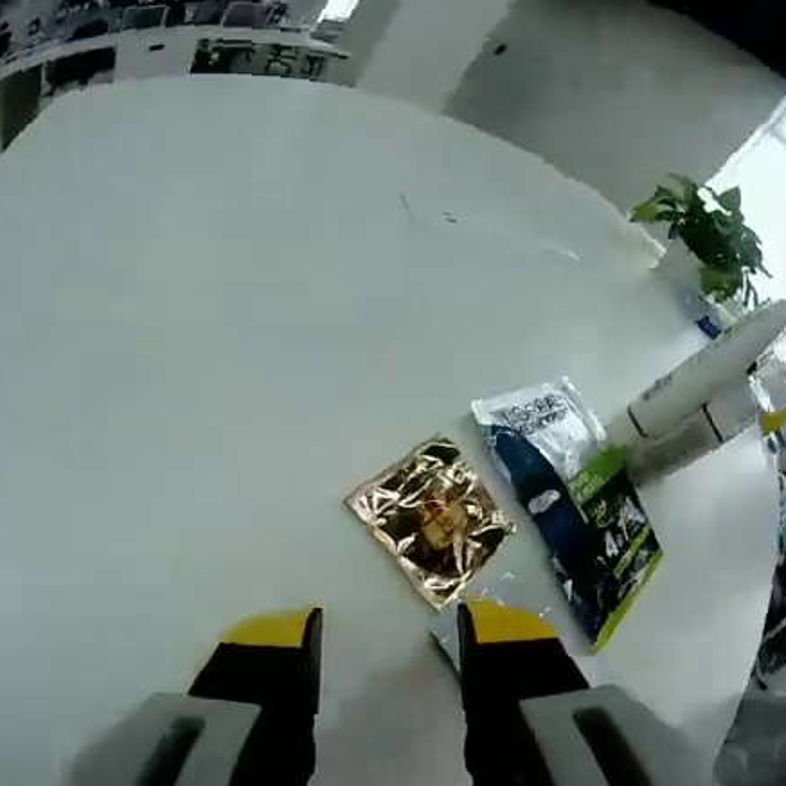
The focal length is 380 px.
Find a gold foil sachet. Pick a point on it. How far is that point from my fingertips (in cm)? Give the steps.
Where the fingertips would meet: at (377, 582), depth ≈ 12.4 cm
Gold foil sachet: at (428, 509), depth ≈ 16.5 cm
Forward = object depth - fingertip depth = 16.5 - 12.4 = 4.1 cm
Right of the fingertips ≈ 2.2 cm
Down from the fingertips ≈ -1.8 cm
Straight-line distance = √(forward² + right² + down²) = √(4.1² + 2.2² + (-1.8)²) = 5.0 cm
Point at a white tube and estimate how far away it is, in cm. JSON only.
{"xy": [637, 428], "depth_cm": 21.1}
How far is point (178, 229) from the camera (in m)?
0.189
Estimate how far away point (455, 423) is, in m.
0.197
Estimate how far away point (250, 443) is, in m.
0.150
